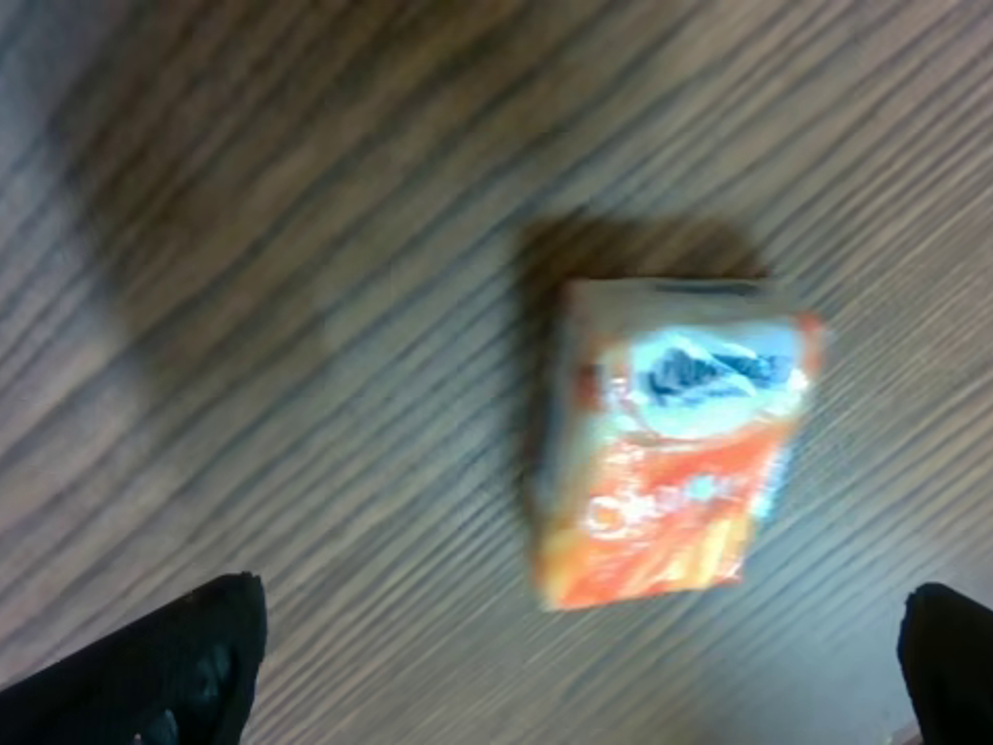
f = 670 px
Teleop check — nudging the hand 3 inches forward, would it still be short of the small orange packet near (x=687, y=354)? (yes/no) No.
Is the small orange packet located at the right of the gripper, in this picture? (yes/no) Yes.
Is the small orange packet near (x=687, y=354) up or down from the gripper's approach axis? Up.
